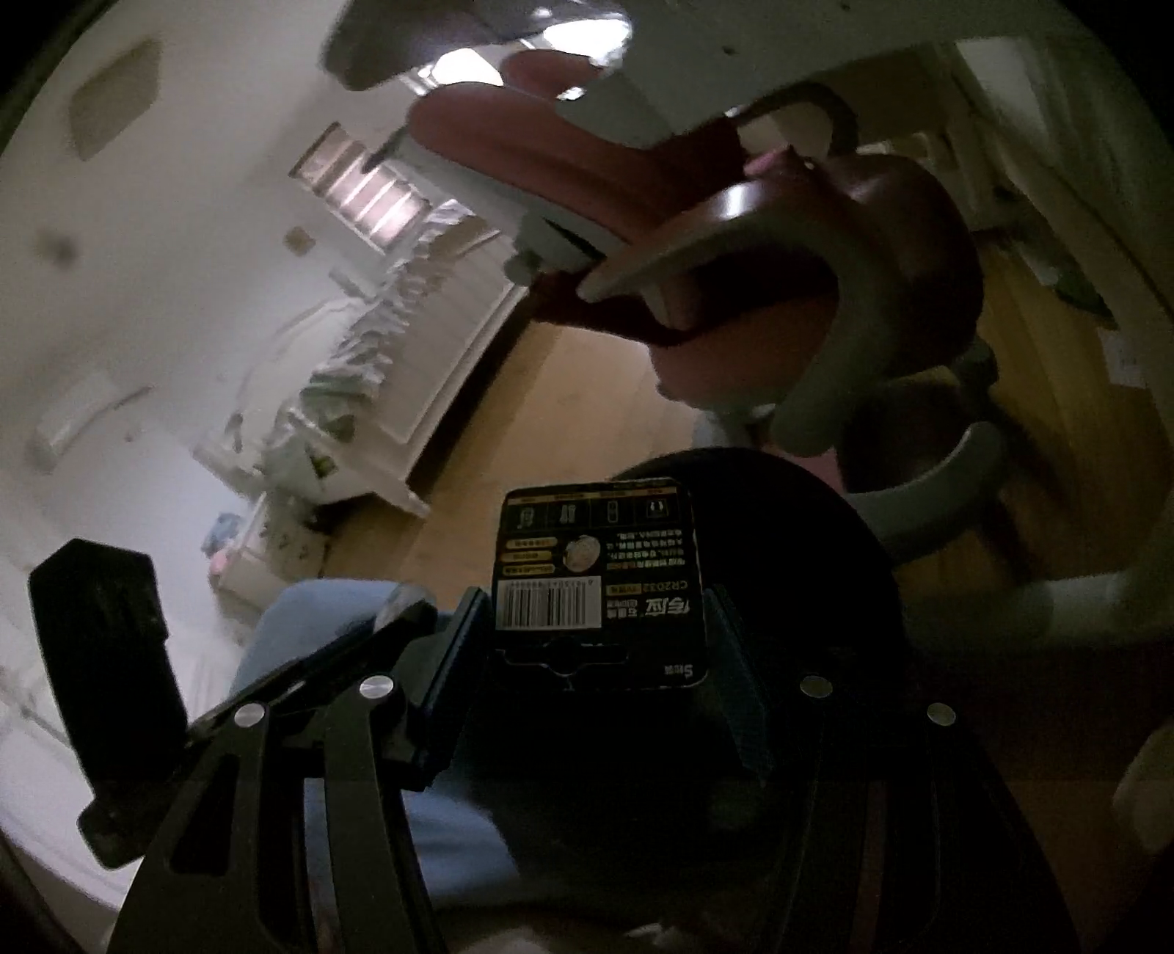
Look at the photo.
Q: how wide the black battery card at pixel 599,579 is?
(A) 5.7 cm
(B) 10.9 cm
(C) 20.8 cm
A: (A) 5.7 cm
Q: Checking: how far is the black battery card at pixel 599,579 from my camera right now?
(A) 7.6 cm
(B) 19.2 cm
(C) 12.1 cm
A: (C) 12.1 cm
